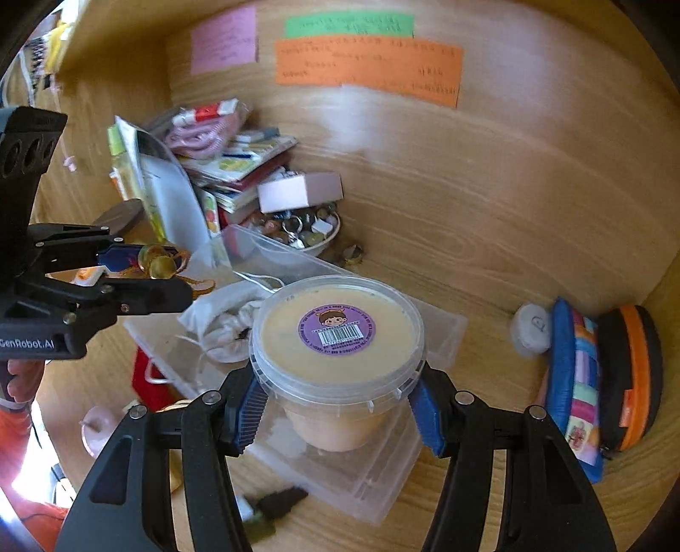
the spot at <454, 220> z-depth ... 26 centimetres
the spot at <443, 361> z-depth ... 17 centimetres
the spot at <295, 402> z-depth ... 8 centimetres
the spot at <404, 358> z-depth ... 8 centimetres
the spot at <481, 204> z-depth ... 23 centimetres
